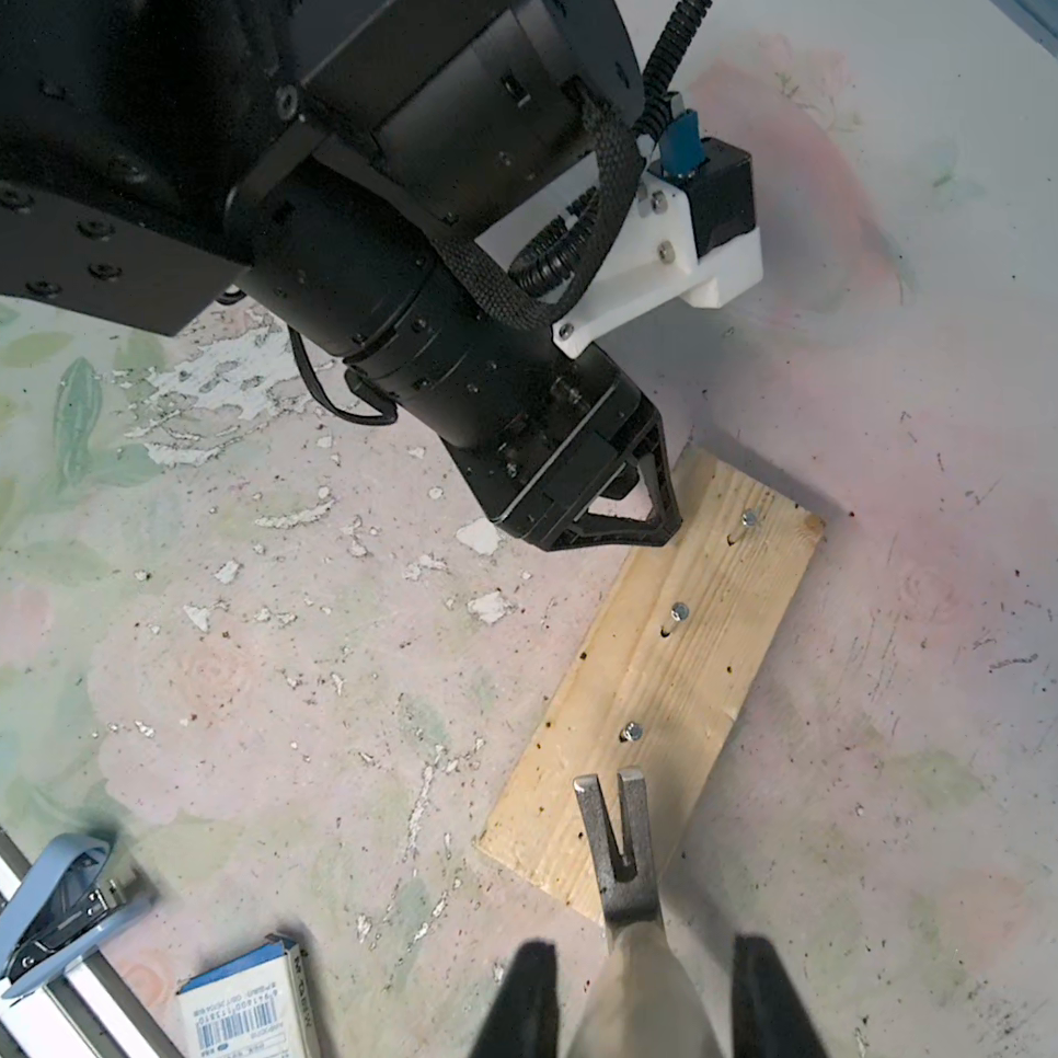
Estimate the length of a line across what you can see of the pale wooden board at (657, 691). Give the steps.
Real size ~ 20.2 cm
Opposite edges: (550, 893), (767, 487)
Size in pixels = sqrt((767 - 550)**2 + (893 - 487)**2) = 460 px
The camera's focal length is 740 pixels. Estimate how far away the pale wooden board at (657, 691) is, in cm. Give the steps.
Distance from the camera = focal length * real size / size in pixels = 740 * 20.2 / 460 = 32.5 cm
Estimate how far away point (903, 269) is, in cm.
44.0
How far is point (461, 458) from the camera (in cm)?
26.5
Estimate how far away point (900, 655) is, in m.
0.394
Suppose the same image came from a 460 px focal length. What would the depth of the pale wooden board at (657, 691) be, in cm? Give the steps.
Distance from the camera = focal length * real size / size in pixels = 460 * 20.2 / 460 = 20.2 cm
